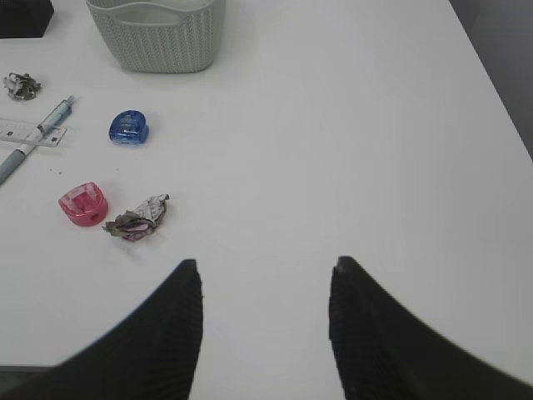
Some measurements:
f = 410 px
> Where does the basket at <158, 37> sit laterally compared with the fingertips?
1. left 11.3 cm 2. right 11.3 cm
1. left 11.3 cm
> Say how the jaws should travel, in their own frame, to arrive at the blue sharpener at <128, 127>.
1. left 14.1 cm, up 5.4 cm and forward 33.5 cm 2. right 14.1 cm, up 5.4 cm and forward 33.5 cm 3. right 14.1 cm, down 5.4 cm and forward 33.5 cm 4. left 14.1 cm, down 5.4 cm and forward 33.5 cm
4. left 14.1 cm, down 5.4 cm and forward 33.5 cm
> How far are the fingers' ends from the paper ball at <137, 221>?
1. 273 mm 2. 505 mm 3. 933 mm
1. 273 mm
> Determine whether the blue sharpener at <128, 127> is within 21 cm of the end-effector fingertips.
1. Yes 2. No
2. No
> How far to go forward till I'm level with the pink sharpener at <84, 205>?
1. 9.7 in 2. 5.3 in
1. 9.7 in
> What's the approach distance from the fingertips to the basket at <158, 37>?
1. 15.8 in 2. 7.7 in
1. 15.8 in
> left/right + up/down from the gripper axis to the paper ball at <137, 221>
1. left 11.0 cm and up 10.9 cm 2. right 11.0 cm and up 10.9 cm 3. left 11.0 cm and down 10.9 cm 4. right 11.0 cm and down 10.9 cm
3. left 11.0 cm and down 10.9 cm
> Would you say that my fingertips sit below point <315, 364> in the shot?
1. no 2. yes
1. no
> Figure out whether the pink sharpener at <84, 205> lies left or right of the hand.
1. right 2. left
2. left
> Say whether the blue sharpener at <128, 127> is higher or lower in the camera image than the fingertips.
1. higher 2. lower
1. higher
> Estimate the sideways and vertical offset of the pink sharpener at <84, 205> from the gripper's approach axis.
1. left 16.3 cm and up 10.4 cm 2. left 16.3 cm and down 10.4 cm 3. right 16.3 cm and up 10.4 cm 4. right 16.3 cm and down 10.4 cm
2. left 16.3 cm and down 10.4 cm
